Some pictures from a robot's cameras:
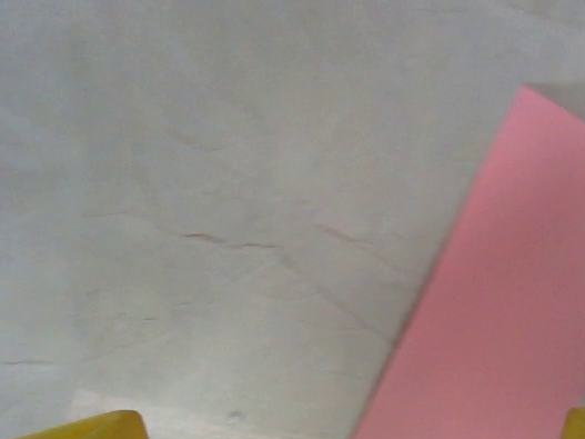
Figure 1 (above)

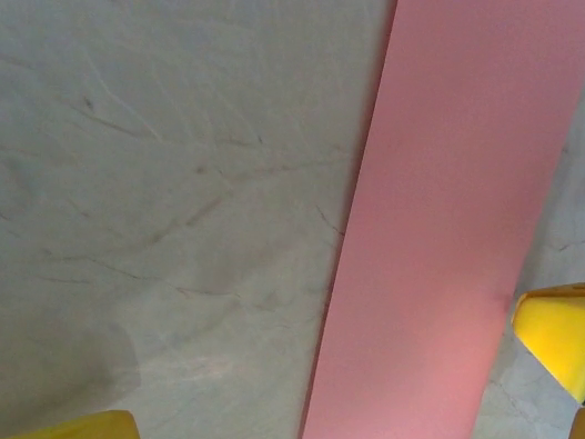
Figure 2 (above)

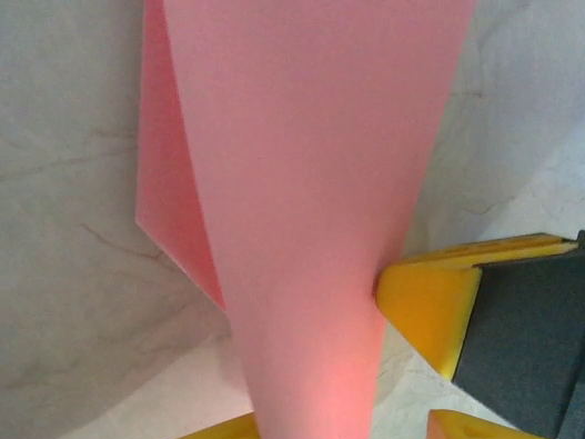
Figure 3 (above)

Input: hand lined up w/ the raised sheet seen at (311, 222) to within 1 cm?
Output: No.
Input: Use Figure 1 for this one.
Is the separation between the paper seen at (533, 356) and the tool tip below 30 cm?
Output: Yes.
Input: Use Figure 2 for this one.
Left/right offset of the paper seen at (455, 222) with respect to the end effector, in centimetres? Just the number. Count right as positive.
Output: +4.0
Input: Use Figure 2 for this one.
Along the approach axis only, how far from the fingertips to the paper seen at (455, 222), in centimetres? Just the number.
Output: 8.9
